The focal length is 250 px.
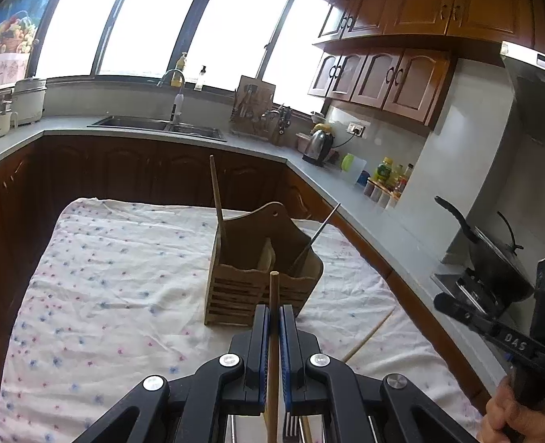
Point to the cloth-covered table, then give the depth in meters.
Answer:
(110, 296), 0.313 meters

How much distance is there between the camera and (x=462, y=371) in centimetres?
37.2

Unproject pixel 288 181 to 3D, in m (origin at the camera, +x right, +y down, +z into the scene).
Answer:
(0.087, -0.223, 1.353)

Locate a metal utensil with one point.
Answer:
(326,221)

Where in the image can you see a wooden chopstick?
(273, 360)

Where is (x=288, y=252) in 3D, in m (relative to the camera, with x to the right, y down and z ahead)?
(0.025, 0.047, 0.371)

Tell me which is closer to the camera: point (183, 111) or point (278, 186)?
point (278, 186)

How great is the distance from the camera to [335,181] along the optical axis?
1289mm

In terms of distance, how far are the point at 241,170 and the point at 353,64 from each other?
1.031 meters

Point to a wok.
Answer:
(491,264)

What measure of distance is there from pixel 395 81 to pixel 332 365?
136.9 cm

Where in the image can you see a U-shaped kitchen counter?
(371, 204)

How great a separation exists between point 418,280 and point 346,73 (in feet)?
4.647

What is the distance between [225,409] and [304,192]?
3.813 ft

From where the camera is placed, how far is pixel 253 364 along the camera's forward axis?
72 millimetres

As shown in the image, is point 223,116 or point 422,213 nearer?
point 422,213

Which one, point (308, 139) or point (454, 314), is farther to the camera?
point (308, 139)

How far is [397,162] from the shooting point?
51.90 inches

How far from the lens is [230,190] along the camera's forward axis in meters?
1.398

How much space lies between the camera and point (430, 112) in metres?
0.833

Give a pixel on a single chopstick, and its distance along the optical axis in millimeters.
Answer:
[371, 334], 420 millimeters

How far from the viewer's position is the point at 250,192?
1.441 meters

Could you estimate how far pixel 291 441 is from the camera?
0.683 feet
